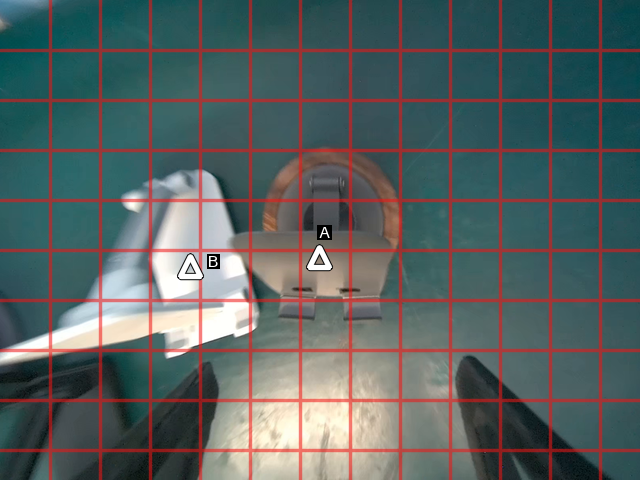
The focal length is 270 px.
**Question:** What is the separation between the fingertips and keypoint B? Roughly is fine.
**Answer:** 5 in

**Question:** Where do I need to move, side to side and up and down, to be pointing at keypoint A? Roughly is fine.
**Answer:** 0 in to the left / 1 in up

